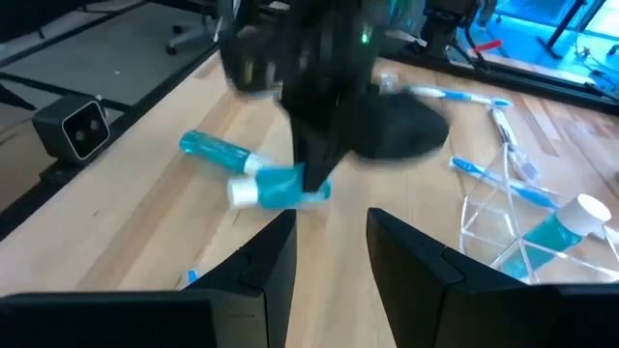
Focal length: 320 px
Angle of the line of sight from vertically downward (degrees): 47 deg
